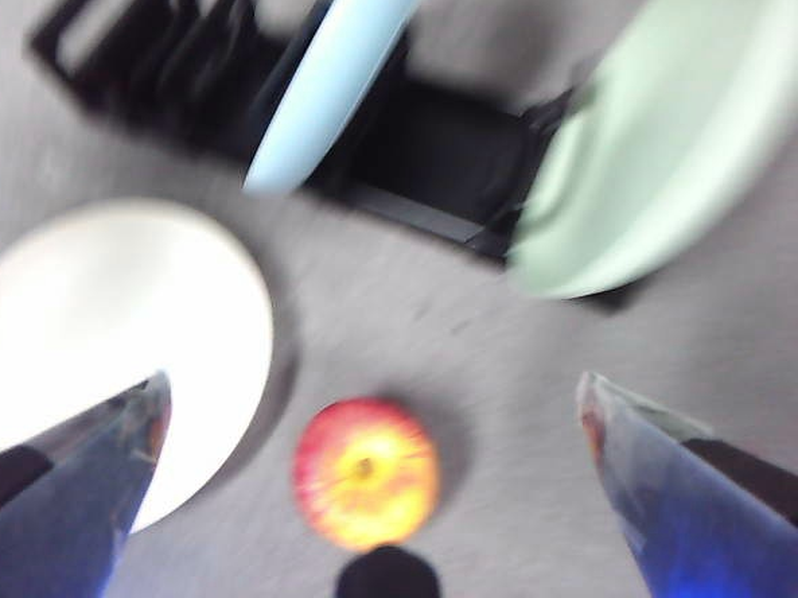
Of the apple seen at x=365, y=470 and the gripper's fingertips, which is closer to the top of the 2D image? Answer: The gripper's fingertips are nearer the top of the 2D image than the apple seen at x=365, y=470.
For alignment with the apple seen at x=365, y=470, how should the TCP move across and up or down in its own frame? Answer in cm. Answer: Move 1 centimetre left and 11 centimetres down.
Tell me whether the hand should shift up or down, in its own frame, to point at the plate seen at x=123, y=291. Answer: Go down.
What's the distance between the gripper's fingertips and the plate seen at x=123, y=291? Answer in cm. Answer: My estimate: 30 centimetres.
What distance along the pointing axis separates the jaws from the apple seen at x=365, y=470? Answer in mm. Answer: The apple seen at x=365, y=470: 113 millimetres.
